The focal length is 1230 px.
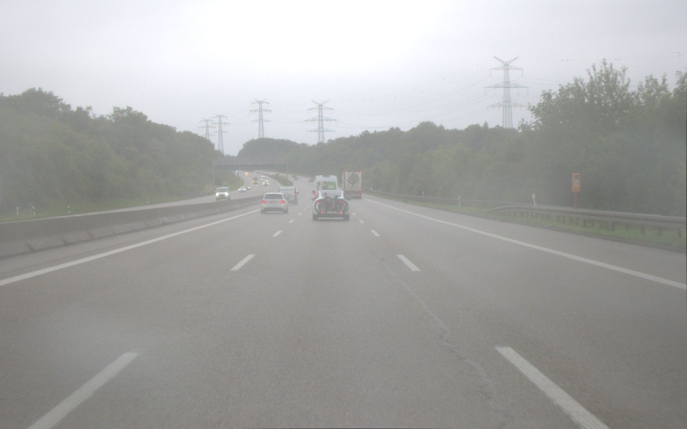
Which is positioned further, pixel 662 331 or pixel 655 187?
pixel 655 187

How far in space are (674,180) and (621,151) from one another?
392cm

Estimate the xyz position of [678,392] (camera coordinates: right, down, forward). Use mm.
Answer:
(2614, 1408, 9509)

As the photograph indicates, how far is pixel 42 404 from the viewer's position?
28.9 feet

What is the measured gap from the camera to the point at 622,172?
59.2m

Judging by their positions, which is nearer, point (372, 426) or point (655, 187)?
point (372, 426)

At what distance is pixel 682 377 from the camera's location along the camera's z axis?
10349mm

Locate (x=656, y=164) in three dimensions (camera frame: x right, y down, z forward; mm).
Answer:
(14149, -2049, 55102)

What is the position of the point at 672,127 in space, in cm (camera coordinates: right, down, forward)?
(1486, -371, 5501)

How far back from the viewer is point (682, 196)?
50904mm

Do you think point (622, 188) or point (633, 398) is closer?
point (633, 398)

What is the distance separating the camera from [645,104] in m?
64.7

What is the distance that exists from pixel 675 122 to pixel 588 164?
13115mm

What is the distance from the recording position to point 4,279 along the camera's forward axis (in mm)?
21454

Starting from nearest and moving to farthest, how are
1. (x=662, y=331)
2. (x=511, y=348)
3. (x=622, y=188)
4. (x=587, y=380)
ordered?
(x=587, y=380), (x=511, y=348), (x=662, y=331), (x=622, y=188)

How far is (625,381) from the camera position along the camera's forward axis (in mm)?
9968

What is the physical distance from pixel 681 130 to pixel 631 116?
1631 centimetres

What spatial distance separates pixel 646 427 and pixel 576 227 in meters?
38.8

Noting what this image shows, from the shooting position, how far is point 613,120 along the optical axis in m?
65.4

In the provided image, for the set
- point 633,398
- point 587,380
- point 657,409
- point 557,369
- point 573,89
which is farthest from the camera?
point 573,89

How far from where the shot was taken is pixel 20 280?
21.1 meters

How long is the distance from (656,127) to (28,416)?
162 feet

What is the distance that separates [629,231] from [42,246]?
19120 millimetres
